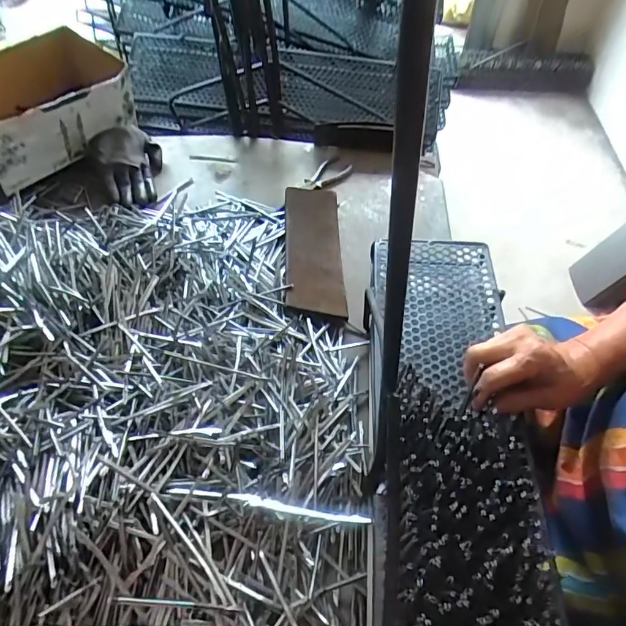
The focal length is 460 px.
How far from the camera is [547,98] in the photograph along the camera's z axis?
214.9cm

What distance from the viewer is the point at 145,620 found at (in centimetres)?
36.5

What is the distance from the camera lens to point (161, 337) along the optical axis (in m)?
0.511

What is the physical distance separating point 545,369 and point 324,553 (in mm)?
265

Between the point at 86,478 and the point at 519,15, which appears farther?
the point at 519,15

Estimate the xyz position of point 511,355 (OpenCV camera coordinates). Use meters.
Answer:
(0.186, 0.040, 0.427)

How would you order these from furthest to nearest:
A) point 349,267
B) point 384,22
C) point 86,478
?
point 384,22 > point 349,267 > point 86,478

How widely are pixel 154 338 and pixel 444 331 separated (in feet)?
1.066

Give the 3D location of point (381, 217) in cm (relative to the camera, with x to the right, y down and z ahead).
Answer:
(11.2, -15.6, 74.3)

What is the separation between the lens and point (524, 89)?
86.06 inches

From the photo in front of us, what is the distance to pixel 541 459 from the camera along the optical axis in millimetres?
516

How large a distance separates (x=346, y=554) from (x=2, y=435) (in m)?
0.351

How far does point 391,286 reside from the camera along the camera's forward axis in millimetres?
215

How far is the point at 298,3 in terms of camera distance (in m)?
1.011

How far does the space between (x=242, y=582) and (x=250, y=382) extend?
185 mm

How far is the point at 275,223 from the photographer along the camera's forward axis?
0.713 meters

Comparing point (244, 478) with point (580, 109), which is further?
point (580, 109)

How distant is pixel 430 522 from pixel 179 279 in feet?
1.398

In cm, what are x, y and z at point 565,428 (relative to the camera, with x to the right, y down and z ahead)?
(27.9, 12.8, 50.7)

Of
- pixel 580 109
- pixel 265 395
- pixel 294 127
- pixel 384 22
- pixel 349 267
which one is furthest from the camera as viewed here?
pixel 580 109

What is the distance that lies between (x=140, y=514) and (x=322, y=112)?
0.765 m

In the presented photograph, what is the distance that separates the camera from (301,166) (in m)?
0.805

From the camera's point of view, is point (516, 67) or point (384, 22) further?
point (516, 67)
